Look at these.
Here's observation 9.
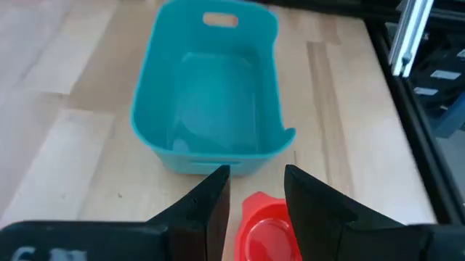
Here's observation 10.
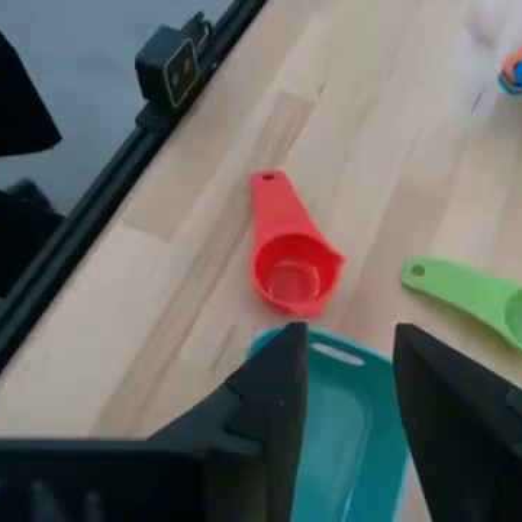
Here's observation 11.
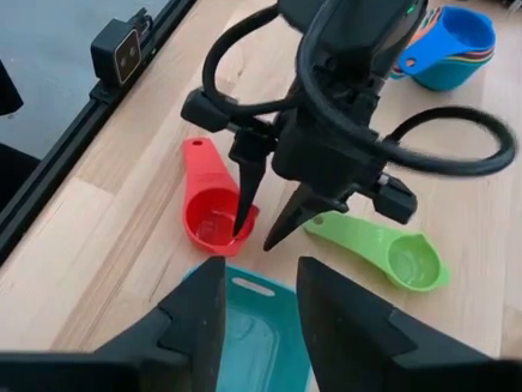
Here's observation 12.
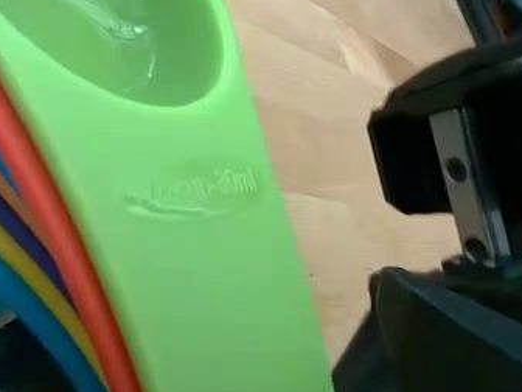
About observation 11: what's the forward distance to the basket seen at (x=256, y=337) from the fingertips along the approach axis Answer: 16.3 cm
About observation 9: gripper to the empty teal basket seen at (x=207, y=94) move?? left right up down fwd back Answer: 3.8 cm to the left; 1.1 cm up; 13.8 cm forward
